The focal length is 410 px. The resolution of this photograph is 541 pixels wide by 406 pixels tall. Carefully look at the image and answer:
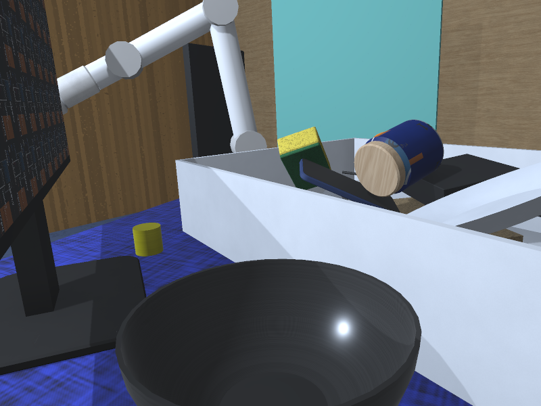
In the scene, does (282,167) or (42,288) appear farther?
(282,167)

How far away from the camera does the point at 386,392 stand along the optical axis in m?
0.196

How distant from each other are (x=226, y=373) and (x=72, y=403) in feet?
0.369

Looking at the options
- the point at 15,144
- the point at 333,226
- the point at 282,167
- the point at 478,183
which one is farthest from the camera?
the point at 282,167

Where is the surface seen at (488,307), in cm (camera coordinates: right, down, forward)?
(13.6, 6.5, 25.9)

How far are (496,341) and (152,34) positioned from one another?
749 millimetres

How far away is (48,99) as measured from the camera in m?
0.514

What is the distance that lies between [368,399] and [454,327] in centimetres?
12.4

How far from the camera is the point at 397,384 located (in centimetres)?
20.1

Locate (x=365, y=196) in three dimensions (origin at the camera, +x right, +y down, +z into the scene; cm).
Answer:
(12.8, -0.9, 55.6)

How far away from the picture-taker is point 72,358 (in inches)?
14.02

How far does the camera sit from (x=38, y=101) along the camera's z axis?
438mm

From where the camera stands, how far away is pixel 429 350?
0.304 metres

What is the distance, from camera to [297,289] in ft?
1.150

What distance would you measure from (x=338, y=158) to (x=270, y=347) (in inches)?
22.71

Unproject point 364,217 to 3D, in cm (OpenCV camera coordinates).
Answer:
(7.6, 1.2, 33.5)

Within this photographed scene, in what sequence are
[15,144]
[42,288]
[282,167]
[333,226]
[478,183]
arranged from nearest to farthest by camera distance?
[15,144] → [333,226] → [42,288] → [478,183] → [282,167]

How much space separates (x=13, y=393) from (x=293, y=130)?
2082 millimetres

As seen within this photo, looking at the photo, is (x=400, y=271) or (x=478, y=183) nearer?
(x=400, y=271)

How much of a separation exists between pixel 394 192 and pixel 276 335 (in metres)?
0.264

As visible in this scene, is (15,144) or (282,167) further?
(282,167)

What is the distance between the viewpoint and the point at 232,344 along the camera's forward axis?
33.4 centimetres

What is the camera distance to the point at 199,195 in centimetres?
61.2
